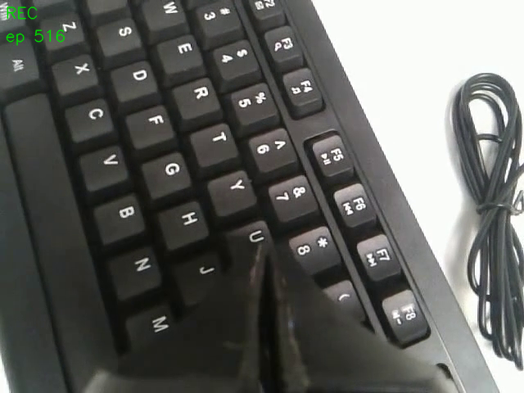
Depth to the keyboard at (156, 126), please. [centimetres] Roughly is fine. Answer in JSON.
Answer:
{"estimate_cm": 14}
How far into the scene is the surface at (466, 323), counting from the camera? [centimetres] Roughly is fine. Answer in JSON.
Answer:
{"estimate_cm": 13}
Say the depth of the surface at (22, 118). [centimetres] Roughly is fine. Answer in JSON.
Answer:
{"estimate_cm": 14}
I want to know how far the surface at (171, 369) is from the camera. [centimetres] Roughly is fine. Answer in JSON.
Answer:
{"estimate_cm": 5}
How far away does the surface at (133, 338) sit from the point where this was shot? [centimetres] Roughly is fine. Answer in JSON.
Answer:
{"estimate_cm": 13}
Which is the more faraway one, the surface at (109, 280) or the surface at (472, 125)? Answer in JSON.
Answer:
{"estimate": "surface at (472, 125)"}
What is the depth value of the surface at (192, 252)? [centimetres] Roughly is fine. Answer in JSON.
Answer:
{"estimate_cm": 14}
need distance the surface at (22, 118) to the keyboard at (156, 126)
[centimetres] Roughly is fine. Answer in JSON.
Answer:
{"estimate_cm": 5}
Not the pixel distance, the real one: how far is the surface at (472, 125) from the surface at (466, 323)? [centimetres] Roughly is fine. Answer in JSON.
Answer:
{"estimate_cm": 8}
